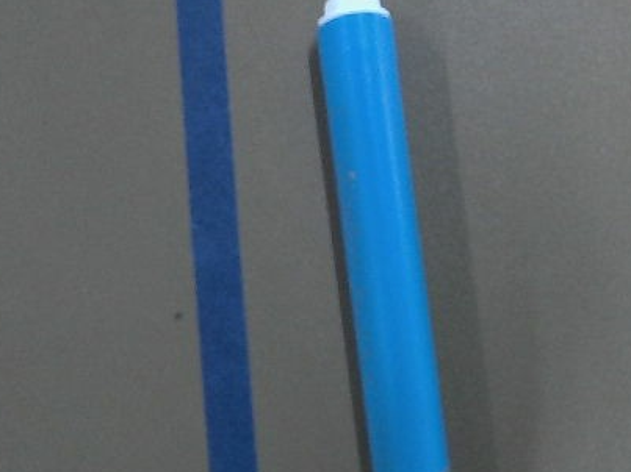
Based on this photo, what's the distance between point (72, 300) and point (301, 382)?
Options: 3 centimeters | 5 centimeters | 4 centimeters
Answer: 5 centimeters
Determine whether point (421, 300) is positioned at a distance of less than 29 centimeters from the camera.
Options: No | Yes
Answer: Yes
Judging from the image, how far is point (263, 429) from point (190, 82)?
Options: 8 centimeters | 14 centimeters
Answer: 8 centimeters
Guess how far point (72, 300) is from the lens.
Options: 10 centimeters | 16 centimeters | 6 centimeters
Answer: 16 centimeters
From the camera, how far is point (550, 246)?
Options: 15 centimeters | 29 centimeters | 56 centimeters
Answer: 15 centimeters
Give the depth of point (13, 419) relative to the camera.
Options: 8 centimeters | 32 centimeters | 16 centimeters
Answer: 16 centimeters
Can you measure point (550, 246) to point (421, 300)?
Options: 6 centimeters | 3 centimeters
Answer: 3 centimeters
